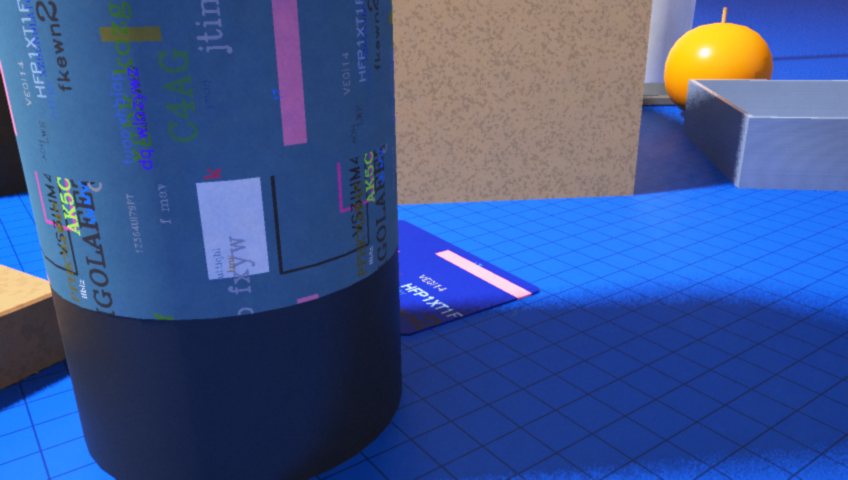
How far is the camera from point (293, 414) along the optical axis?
5.37 inches

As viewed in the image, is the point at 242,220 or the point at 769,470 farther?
the point at 769,470

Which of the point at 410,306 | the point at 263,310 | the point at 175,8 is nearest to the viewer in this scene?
the point at 175,8

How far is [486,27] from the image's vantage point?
0.290m

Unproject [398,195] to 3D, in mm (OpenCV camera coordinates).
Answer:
(-11, -20, 312)

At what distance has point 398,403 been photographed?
0.166 meters

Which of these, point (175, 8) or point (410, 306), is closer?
point (175, 8)

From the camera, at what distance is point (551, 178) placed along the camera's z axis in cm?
31.6

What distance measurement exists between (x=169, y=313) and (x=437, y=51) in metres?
0.198

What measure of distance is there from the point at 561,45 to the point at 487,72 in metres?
0.033

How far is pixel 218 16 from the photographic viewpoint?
4.23 inches

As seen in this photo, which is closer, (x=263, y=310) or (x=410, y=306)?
(x=263, y=310)

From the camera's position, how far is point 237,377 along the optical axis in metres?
0.129

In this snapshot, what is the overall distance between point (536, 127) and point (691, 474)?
7.52 inches

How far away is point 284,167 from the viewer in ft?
0.393

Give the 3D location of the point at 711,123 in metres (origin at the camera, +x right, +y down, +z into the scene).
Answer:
(0.158, -0.064, 0.381)

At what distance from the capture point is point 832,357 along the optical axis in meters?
0.186

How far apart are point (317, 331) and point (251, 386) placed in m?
0.016

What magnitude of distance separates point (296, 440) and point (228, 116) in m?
0.066

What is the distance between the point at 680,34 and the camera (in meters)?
0.637

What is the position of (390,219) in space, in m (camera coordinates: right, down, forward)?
(-0.007, -0.004, 0.148)

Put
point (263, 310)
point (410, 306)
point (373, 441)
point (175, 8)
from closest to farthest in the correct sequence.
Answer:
point (175, 8) → point (263, 310) → point (373, 441) → point (410, 306)

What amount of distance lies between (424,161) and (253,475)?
7.54 inches
